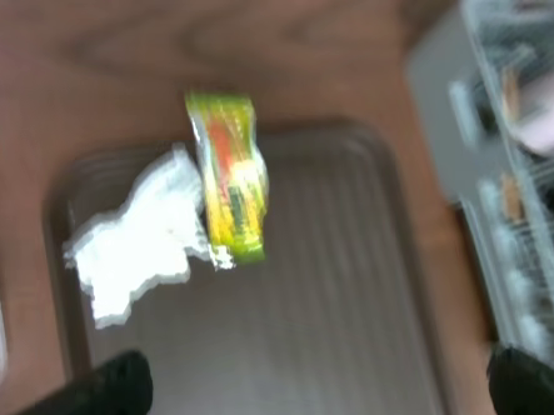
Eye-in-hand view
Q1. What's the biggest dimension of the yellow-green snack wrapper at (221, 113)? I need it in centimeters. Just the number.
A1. 13.8

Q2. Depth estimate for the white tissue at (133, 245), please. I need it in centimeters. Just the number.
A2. 30.1

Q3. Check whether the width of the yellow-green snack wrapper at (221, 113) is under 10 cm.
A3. Yes

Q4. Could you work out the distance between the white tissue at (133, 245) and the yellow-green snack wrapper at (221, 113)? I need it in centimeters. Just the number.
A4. 12.5

